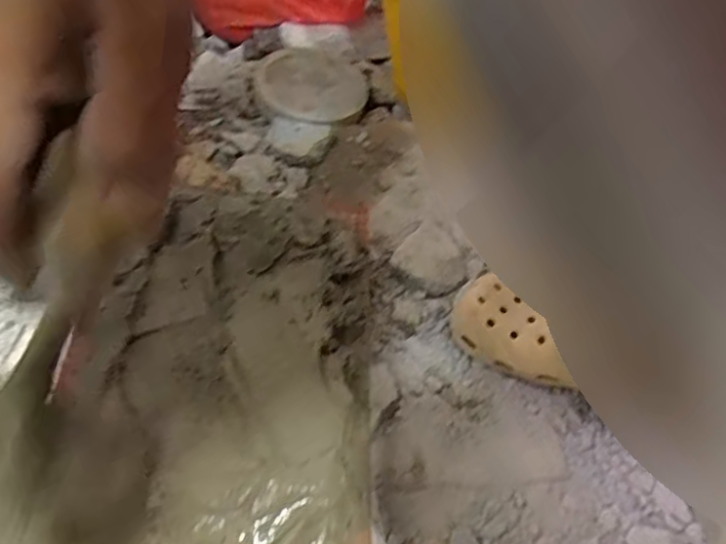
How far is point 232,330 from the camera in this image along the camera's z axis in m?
0.557

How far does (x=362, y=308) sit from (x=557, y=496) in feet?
0.758

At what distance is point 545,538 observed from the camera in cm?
52.0

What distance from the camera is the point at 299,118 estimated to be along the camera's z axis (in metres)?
0.834

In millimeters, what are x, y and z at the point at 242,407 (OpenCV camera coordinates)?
(-95, 107, 509)

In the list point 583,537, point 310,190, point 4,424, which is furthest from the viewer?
point 310,190

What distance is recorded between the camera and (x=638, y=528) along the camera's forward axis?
52.0cm

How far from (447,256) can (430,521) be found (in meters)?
0.275

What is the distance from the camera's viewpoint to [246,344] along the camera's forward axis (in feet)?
1.804

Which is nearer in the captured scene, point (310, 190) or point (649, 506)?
point (649, 506)

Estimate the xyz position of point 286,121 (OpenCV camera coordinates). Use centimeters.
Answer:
(-9.7, -19.1, 81.7)

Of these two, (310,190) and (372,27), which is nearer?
(310,190)

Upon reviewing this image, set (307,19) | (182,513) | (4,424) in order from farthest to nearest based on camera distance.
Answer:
(307,19) > (182,513) > (4,424)

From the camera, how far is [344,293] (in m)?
0.604

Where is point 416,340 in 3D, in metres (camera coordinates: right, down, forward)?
(0.052, 0.067, 0.626)

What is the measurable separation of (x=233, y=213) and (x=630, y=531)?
1.443 feet

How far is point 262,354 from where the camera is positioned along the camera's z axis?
545 mm

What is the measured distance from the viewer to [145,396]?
502mm

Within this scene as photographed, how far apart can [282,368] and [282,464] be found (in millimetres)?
93

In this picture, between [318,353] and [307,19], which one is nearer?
[318,353]

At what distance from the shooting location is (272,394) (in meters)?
0.519

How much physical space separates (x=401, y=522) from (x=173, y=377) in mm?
219

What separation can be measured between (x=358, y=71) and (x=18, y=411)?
831 millimetres
